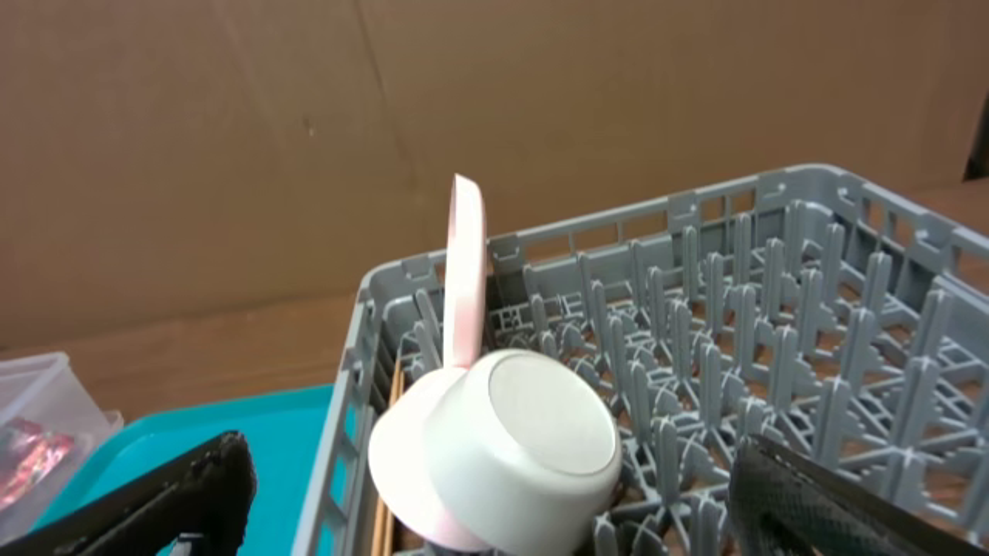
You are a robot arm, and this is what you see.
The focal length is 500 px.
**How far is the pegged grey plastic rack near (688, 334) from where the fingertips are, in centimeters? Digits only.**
33.8

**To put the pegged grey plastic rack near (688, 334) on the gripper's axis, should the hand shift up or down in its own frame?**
down

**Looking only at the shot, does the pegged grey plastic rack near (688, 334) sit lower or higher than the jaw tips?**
higher

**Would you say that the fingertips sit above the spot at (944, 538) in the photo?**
yes

